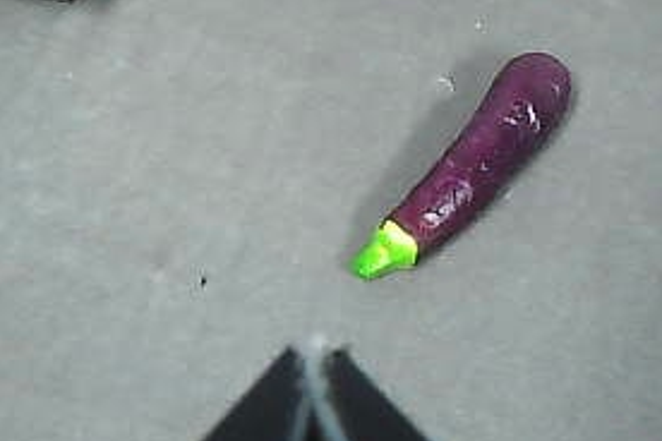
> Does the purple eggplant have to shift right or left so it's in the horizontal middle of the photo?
Left.
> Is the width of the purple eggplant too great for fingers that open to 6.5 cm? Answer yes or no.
No.
